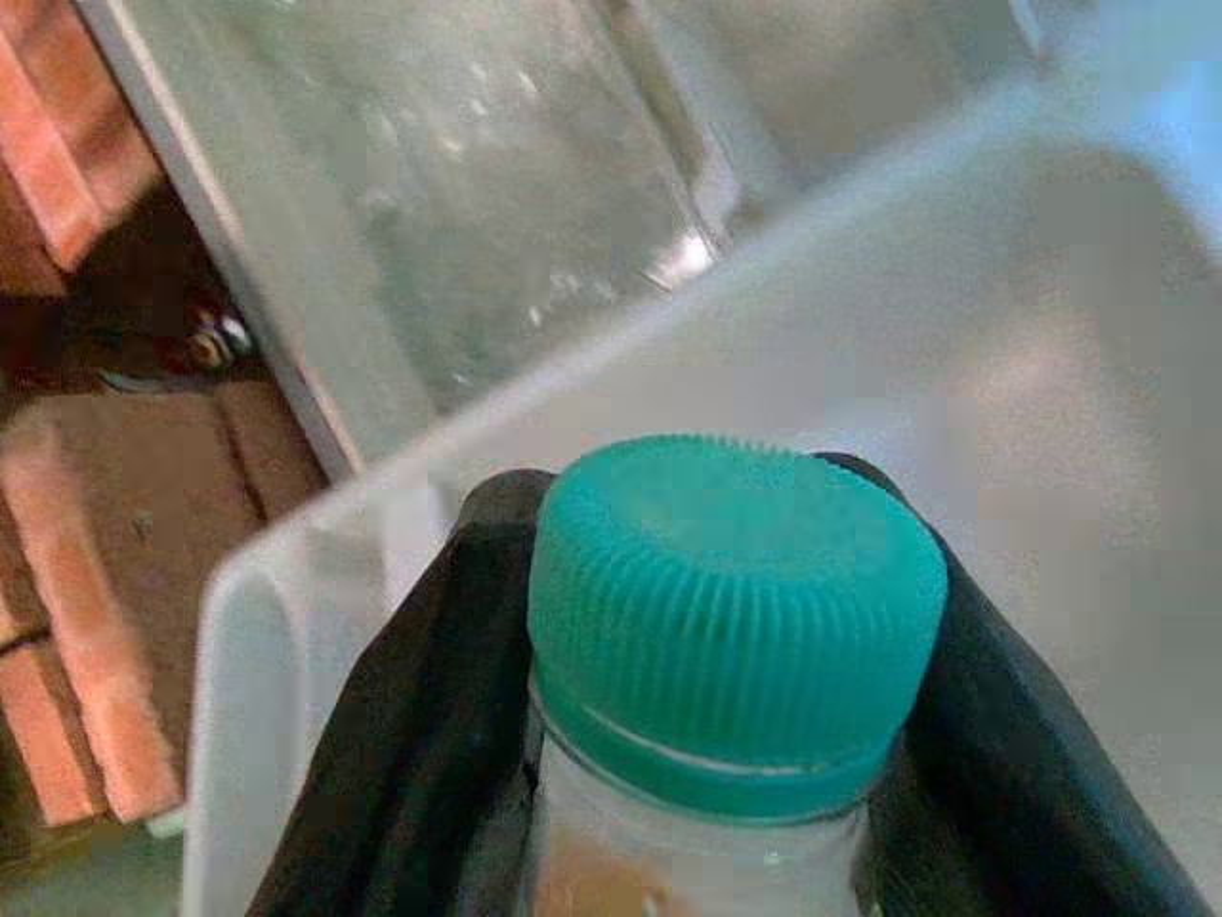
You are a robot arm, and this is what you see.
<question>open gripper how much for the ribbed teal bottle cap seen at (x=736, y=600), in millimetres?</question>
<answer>31</answer>
